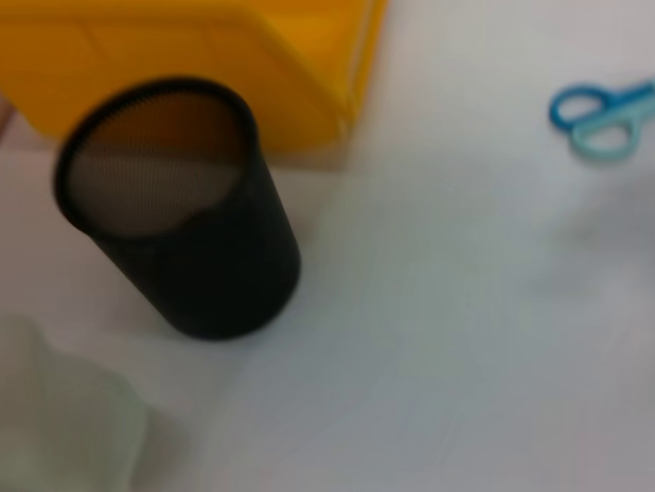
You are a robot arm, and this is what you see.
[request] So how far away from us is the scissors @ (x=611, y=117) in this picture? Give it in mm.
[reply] 350mm
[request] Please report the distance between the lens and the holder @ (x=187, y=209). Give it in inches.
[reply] 14in
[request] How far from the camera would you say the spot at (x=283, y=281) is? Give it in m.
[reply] 0.31m
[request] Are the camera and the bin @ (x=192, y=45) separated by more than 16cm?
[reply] yes
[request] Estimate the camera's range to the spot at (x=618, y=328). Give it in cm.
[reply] 29cm
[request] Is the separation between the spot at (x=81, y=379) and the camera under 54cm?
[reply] yes
